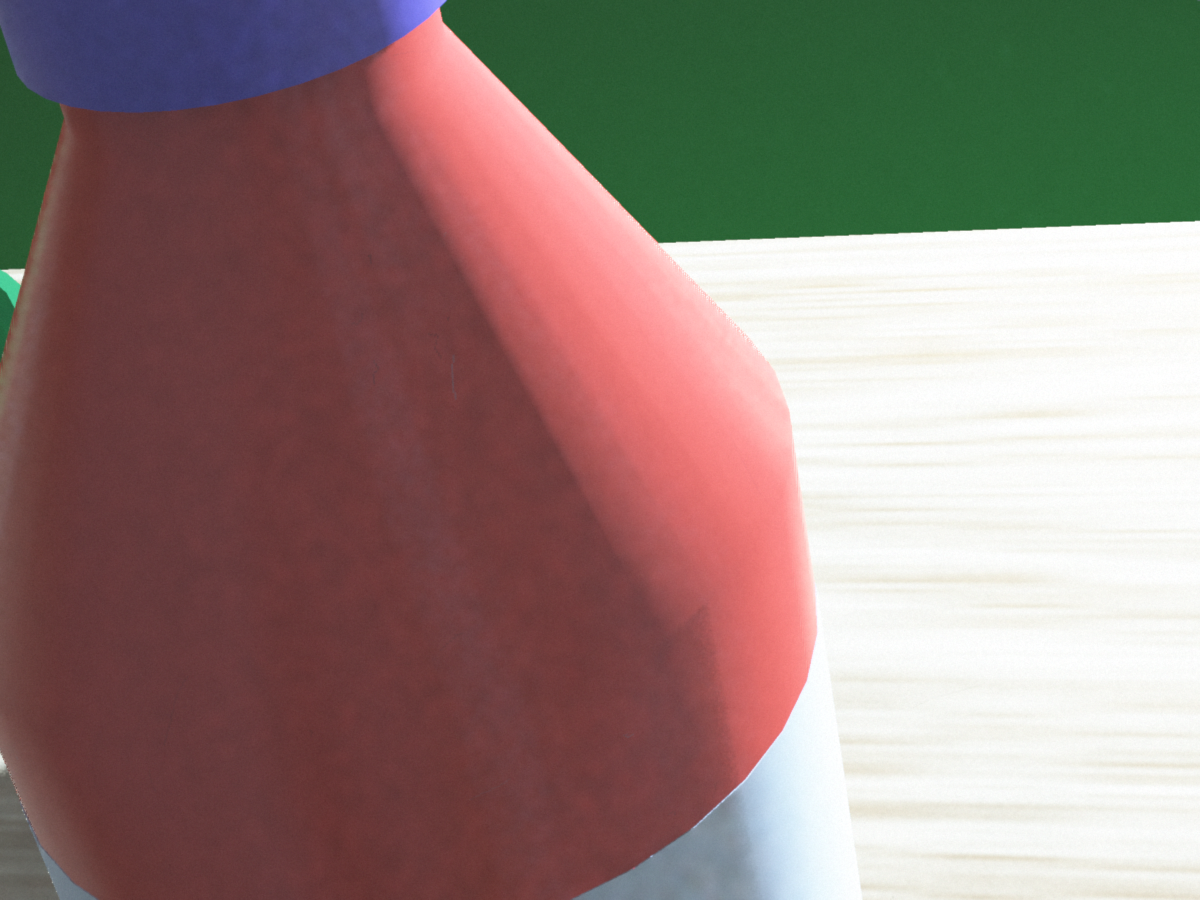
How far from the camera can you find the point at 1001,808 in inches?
11.89

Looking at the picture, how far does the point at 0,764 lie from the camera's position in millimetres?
344

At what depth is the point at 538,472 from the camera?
151mm

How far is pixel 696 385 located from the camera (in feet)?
0.531

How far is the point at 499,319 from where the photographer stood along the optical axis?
0.151 metres

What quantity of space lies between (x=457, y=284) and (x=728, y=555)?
1.06 inches

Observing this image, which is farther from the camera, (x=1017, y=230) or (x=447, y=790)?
(x=1017, y=230)

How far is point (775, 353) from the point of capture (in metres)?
0.401

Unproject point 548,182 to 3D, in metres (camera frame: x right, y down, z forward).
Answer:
(-0.003, -0.018, 0.158)

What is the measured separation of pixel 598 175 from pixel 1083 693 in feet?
8.645

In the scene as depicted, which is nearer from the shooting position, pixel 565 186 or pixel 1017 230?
pixel 565 186

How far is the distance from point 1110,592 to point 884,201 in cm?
245.0

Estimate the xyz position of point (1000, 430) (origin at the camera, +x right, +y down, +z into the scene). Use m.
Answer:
(0.064, -0.003, 0.371)

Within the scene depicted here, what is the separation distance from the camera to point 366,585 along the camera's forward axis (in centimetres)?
14.8

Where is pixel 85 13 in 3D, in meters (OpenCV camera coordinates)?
(-0.031, -0.026, 0.139)

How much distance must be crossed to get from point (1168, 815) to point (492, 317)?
17.5 cm

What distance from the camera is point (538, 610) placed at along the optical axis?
15.0 cm

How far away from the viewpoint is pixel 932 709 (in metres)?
0.320

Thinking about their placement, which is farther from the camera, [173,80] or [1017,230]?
[1017,230]
